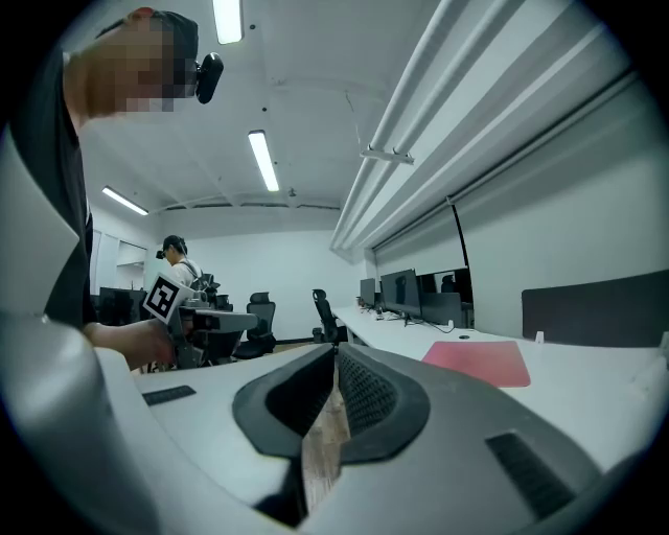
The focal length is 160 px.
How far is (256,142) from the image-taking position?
4.864 feet

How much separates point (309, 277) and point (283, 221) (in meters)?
1.568

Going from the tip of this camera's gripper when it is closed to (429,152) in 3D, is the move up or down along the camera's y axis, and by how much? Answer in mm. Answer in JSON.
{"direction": "up", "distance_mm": 931}

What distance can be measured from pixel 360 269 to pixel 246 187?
3.165 meters

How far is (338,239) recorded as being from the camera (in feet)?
10.153

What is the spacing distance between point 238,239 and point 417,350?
13.160 feet

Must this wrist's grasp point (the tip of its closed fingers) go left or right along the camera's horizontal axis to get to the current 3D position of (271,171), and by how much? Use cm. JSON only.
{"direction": "left", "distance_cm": 96.2}

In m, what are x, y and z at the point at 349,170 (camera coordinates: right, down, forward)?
(0.268, -1.908, 2.886)

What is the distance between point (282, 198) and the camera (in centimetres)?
376.7

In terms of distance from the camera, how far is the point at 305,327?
10.683 ft

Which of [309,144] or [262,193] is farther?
[262,193]

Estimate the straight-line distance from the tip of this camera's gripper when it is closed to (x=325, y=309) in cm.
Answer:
215.5

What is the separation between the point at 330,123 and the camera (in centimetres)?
183.1

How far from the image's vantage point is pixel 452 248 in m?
1.228

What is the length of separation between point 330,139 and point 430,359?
9.611ft

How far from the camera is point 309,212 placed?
3914mm

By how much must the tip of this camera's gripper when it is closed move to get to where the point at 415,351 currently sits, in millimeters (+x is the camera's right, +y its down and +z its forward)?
(434, 412, 631)

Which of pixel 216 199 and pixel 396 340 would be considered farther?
pixel 216 199

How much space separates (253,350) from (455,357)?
208.1 centimetres

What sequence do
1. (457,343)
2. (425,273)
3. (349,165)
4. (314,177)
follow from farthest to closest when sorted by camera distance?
(314,177) → (349,165) → (425,273) → (457,343)

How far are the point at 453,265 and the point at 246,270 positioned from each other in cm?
371.4

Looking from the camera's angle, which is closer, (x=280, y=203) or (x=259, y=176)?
(x=259, y=176)

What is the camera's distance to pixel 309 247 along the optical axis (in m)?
3.662

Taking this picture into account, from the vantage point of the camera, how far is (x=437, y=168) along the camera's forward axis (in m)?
1.068

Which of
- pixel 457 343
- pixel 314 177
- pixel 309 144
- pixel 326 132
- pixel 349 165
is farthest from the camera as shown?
pixel 314 177

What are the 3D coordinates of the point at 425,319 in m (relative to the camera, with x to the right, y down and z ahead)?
(0.777, 0.466, 1.222)

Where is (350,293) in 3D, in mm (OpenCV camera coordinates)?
(327, 626, 3536)
